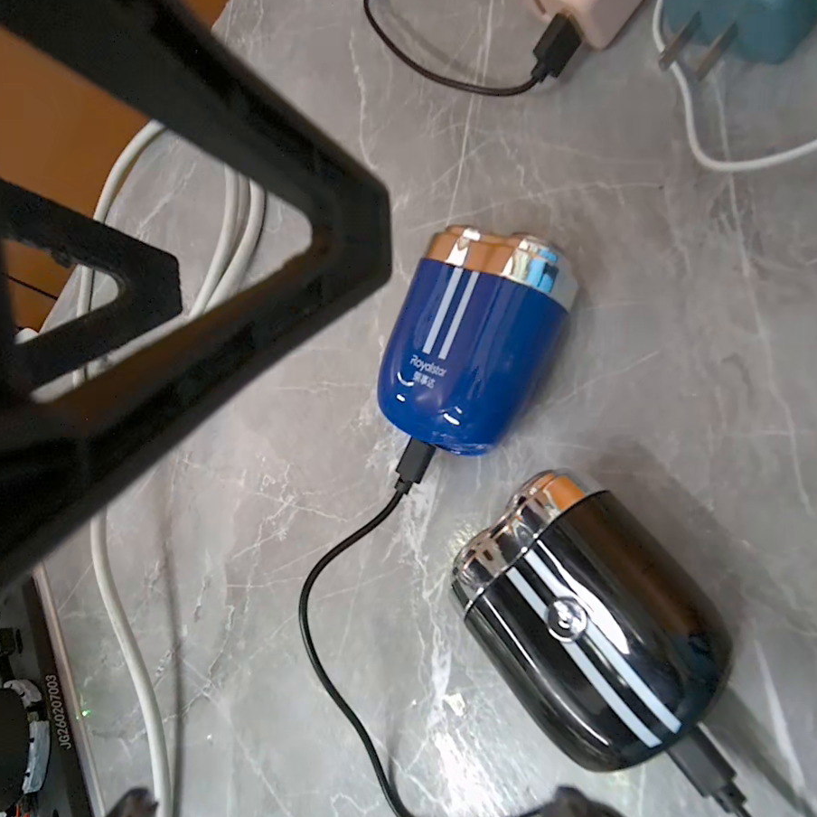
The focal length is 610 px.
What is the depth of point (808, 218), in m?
0.172
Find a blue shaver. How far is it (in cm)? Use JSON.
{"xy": [475, 334], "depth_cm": 19.5}
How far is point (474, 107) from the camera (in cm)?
25.2
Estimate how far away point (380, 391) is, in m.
0.219
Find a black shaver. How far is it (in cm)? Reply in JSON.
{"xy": [590, 628], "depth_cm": 15.6}
